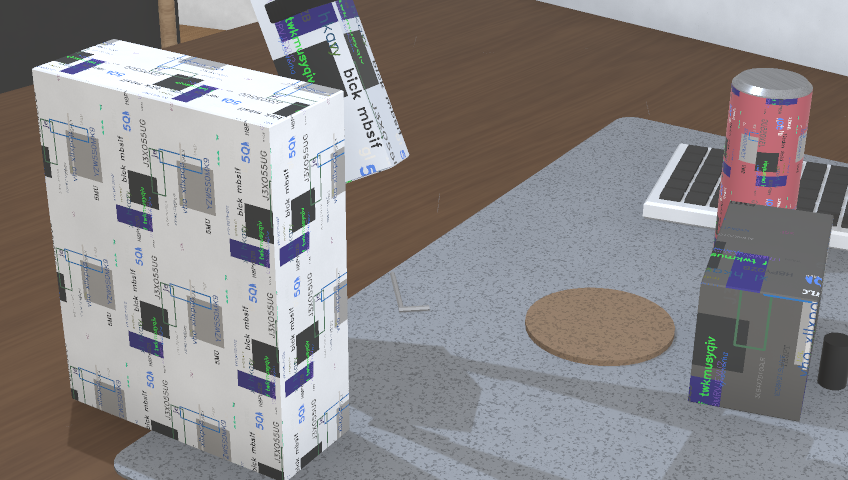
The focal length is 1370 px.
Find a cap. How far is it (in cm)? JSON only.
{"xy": [834, 362], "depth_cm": 80.7}
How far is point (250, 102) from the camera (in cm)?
66.6
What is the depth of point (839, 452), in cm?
75.7
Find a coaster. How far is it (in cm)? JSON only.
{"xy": [599, 326], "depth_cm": 87.4}
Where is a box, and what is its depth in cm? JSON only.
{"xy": [760, 310], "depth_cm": 76.3}
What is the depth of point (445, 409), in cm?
79.3
